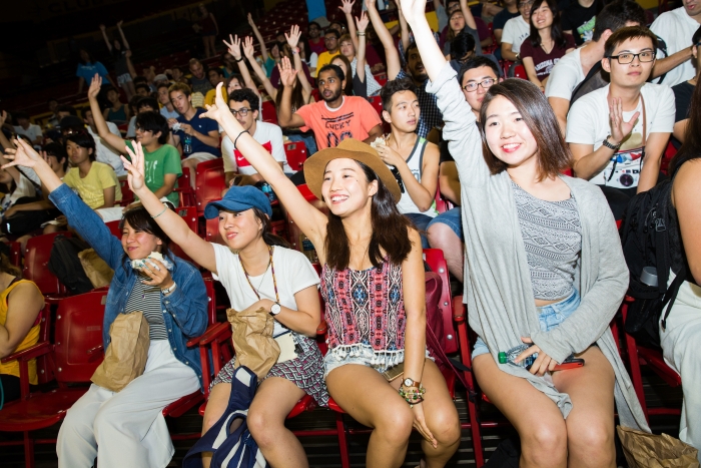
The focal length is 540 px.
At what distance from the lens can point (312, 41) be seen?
8844 mm

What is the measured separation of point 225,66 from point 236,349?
342 inches

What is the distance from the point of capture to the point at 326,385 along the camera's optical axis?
211cm

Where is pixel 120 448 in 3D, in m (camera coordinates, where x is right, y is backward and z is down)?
(-0.96, -2.27, 0.89)

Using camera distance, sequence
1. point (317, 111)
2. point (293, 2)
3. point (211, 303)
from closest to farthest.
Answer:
point (211, 303) < point (317, 111) < point (293, 2)

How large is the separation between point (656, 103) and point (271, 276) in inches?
82.3

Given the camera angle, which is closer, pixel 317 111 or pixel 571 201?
pixel 571 201

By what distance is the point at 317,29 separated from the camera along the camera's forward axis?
29.2 ft

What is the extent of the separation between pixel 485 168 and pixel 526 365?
0.71m

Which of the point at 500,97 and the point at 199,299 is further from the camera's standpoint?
the point at 199,299

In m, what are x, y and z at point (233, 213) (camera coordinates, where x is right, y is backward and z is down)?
(-0.52, -2.40, -0.09)

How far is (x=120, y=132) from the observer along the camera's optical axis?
8430mm

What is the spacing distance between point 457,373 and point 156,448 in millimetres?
1361

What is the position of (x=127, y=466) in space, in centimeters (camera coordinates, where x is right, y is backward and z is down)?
(-92, -224, 96)

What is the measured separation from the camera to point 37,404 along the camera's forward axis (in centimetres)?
274

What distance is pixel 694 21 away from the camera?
374 cm

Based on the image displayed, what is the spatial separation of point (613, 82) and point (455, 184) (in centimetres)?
98

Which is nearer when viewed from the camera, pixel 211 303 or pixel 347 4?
pixel 211 303

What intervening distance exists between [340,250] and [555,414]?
38.0 inches

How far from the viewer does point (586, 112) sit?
9.18ft

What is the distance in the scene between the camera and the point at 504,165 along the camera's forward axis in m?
1.97

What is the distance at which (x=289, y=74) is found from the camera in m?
4.43

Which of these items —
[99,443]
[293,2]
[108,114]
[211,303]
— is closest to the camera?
[99,443]
